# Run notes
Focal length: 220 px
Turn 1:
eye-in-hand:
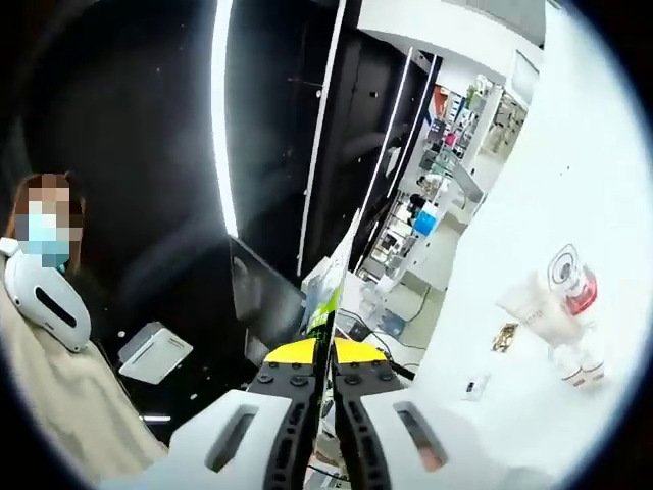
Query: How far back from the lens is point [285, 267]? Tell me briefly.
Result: Approximately 13.9ft.
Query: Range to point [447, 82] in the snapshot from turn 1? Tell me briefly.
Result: 11.6ft or so.
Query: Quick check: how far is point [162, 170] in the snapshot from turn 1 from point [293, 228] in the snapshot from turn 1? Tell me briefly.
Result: It comes to 8.1ft.
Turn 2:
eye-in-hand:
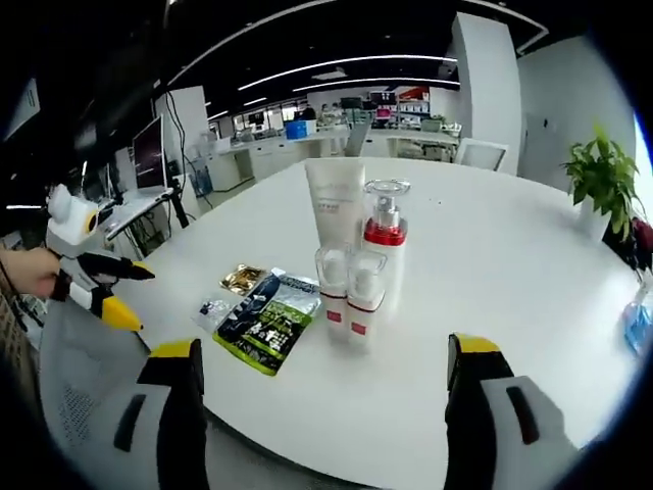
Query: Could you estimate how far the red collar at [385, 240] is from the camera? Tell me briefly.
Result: Roughly 0.6ft from the viewpoint.
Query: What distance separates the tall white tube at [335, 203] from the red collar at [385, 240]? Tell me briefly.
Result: Roughly 0.2ft.
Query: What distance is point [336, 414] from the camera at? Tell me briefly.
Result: Close to 0.5ft.
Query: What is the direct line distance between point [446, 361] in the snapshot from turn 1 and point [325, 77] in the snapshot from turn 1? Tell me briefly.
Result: They're about 9.5ft apart.
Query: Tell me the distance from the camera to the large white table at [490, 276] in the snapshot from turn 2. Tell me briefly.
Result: 0.9ft.
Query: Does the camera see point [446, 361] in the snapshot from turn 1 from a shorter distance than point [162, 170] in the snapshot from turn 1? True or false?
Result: True.
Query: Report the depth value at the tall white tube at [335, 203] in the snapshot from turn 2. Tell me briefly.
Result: It's 0.6ft away.
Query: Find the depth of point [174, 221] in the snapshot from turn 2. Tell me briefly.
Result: Its depth is about 5.7ft.
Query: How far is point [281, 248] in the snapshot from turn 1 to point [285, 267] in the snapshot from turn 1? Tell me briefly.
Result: Straight line: 2.0ft.
